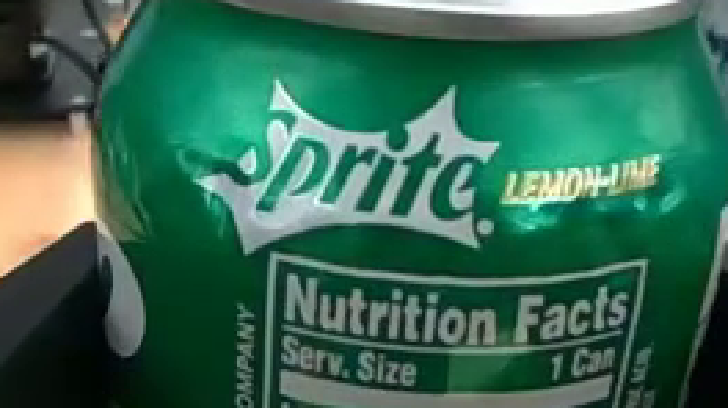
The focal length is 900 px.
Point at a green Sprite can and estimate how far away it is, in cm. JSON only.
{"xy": [417, 155], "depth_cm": 6.8}
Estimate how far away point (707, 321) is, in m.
0.085
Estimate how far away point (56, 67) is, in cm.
65.0
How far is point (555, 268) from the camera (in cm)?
7.0
